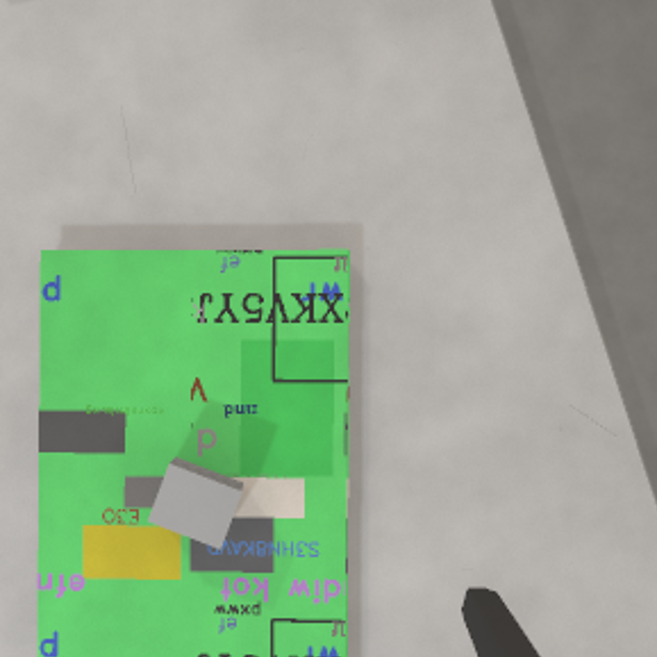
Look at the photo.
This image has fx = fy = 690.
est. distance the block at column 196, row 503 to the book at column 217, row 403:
5 cm
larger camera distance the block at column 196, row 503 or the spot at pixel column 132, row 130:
the spot at pixel column 132, row 130
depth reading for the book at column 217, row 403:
31 cm
